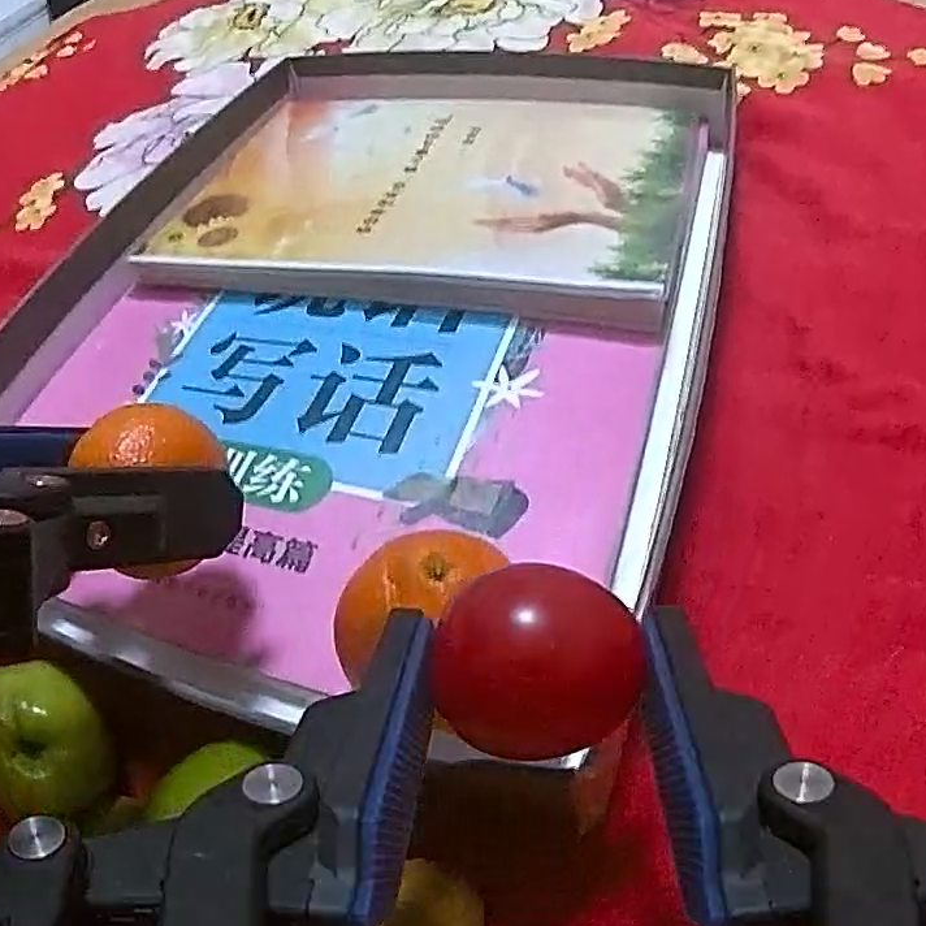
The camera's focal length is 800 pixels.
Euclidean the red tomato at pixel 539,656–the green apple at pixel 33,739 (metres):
0.120
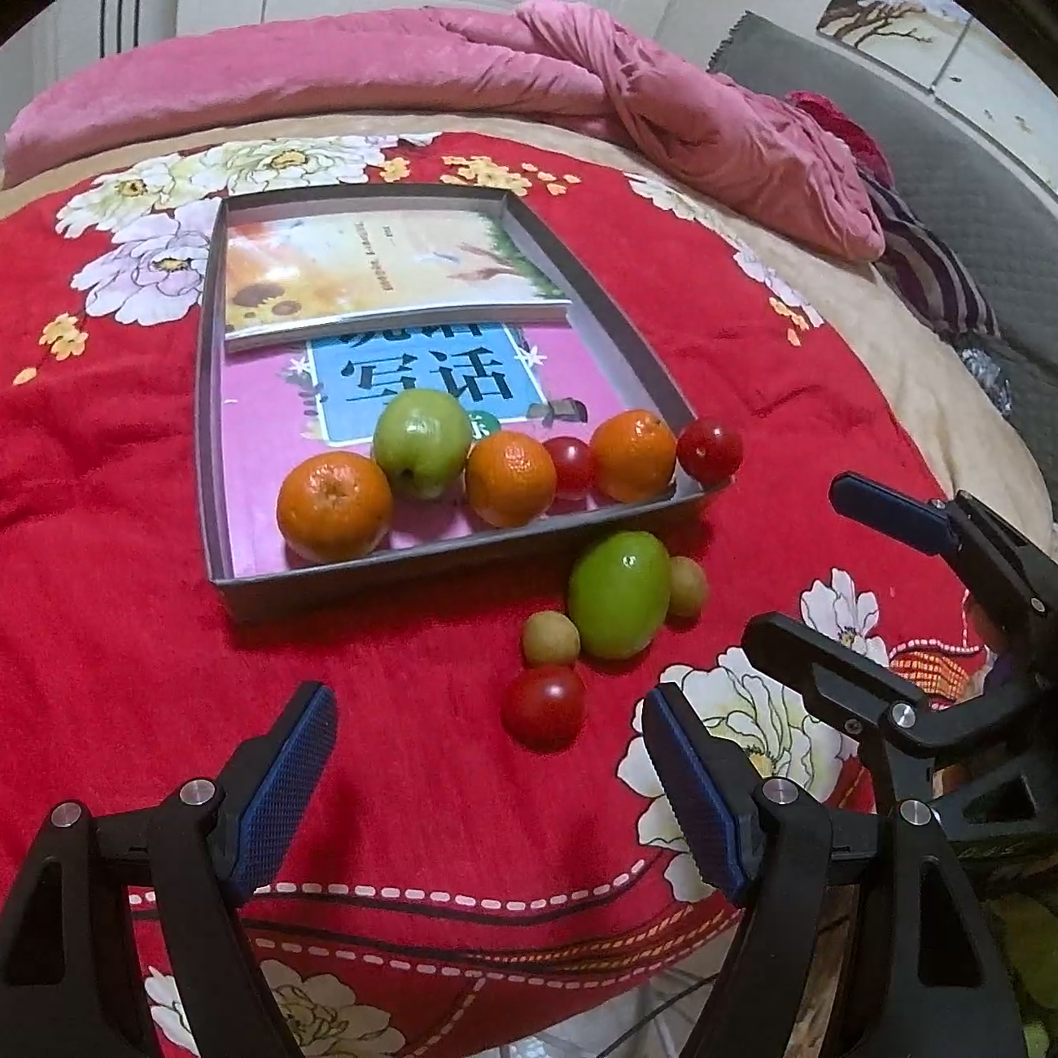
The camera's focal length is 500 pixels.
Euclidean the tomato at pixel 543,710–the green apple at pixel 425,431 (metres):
0.108
